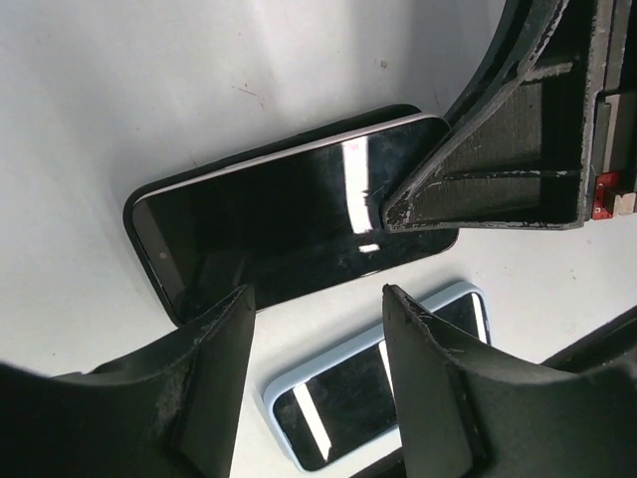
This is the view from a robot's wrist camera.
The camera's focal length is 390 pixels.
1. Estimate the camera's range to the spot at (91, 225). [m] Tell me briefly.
Looking through the camera, the spot at (91, 225) is about 0.169 m away.
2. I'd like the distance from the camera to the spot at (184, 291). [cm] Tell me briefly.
The depth of the spot at (184, 291) is 18.1 cm.
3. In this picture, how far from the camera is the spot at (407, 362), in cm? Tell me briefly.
The depth of the spot at (407, 362) is 10.6 cm.
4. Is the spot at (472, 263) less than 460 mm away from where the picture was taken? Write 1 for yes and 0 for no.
1
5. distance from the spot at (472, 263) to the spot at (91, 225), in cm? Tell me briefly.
The spot at (472, 263) and the spot at (91, 225) are 21.6 cm apart.
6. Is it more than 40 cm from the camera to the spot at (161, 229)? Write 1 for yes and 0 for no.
0
